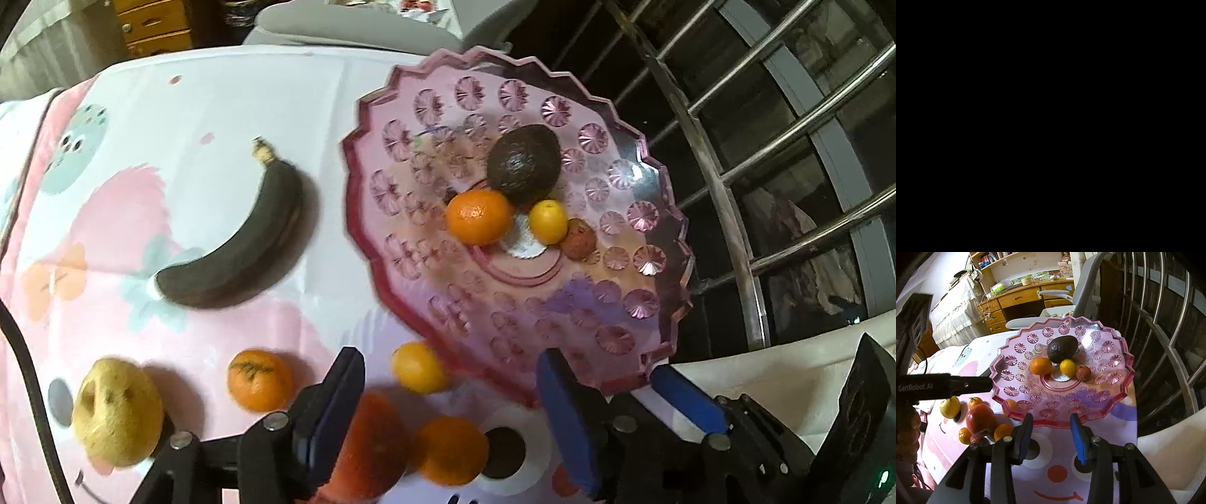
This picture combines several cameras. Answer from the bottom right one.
The nearer to the camera, of the small reddish fruit at column 1083, row 371 and the red apple at column 980, row 419, is the red apple.
Seen from the camera, the wooden desk at column 1021, row 300 lies at a depth of 93 centimeters.
The breadth of the small yellow fruit at column 1067, row 367 is about 3 centimeters.
